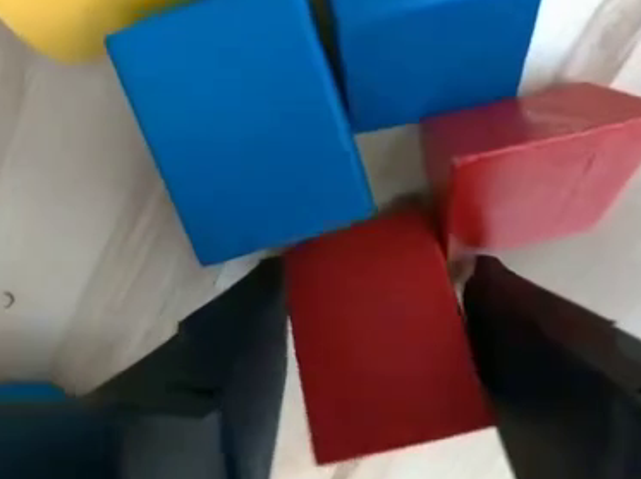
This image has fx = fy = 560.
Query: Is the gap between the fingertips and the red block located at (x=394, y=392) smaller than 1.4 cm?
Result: no
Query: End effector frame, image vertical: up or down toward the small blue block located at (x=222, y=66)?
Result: up
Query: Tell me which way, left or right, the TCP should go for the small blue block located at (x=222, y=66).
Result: left
